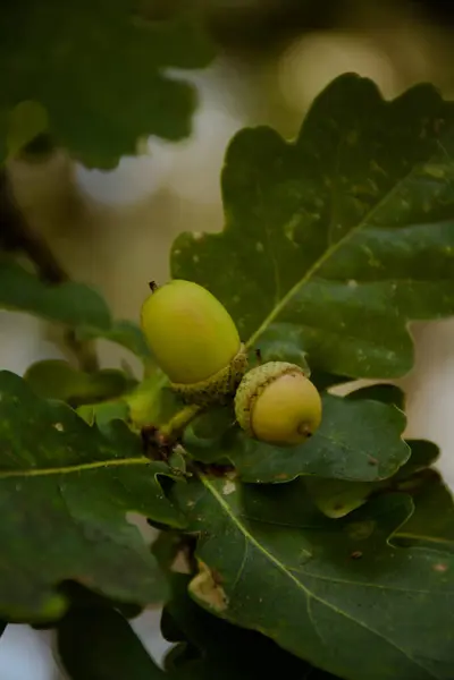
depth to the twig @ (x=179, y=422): 28.8 cm
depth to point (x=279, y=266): 31.0 cm
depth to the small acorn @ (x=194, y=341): 26.6 cm
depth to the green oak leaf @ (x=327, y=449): 28.2 cm
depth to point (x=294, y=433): 25.6 cm
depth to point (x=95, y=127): 39.8 cm
